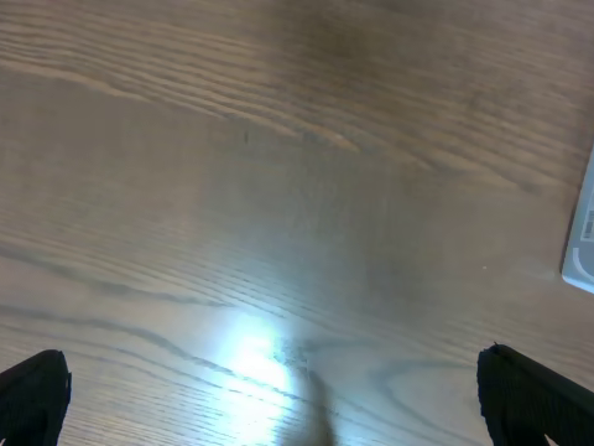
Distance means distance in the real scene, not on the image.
How far is pixel (x=328, y=151) from pixel (x=319, y=191)?
Around 0.040 metres
What's the range from the camera to pixel (x=301, y=139)?
Around 0.402 metres
Can you tell how far pixel (x=473, y=156) is from the camera?
Around 0.401 metres
What is the depth value of pixel (x=74, y=67)?
Around 0.401 metres
